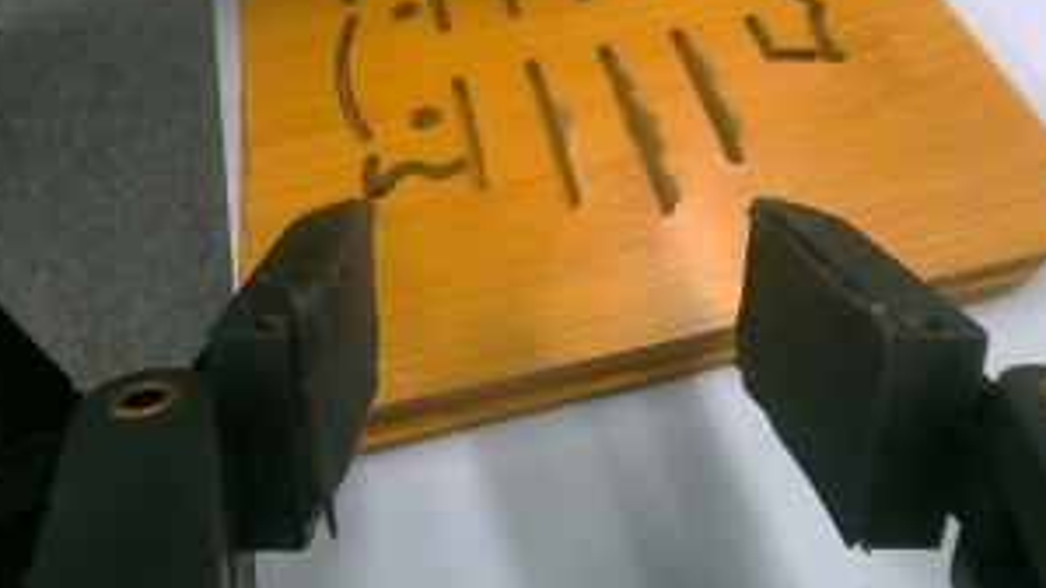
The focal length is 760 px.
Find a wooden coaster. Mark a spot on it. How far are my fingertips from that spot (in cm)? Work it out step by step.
Where the fingertips would meet: pixel (554, 262), depth ≈ 11.2 cm
Wooden coaster: pixel (589, 43), depth ≈ 15.9 cm
Forward = object depth - fingertip depth = 15.9 - 11.2 = 4.7 cm
Right of the fingertips ≈ 1.1 cm
Down from the fingertips ≈ -4.2 cm
Total distance = sqrt(forward^2 + right^2 + down^2) = sqrt(4.7^2 + 1.1^2 + (-4.2)^2) = 6.4 cm
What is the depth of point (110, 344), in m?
0.866
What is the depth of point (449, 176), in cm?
14.5
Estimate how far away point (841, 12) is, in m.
0.154
